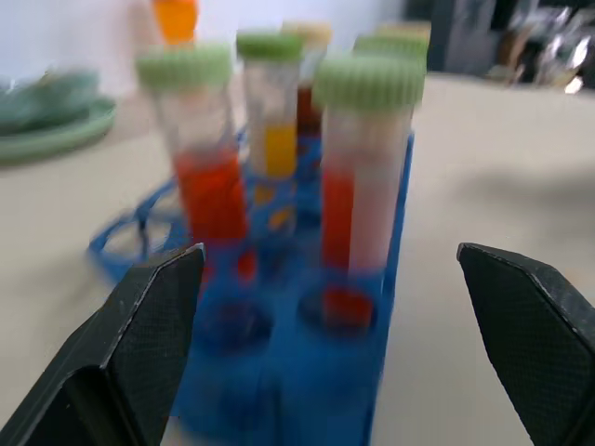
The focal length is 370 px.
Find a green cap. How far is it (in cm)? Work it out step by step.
Pixel: (366, 83)
Opposite edges: (315, 79), (423, 86)
Apparent span = √((423 − 315)² + (86 − 79)²) = 108 px
Real span ≈ 3.0 cm
Distance = focal length × real span / apparent span = 370 × 3.0 / 108 = 10.3 cm
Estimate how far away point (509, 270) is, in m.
0.079
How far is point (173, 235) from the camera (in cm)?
16.0
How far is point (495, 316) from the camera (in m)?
0.084
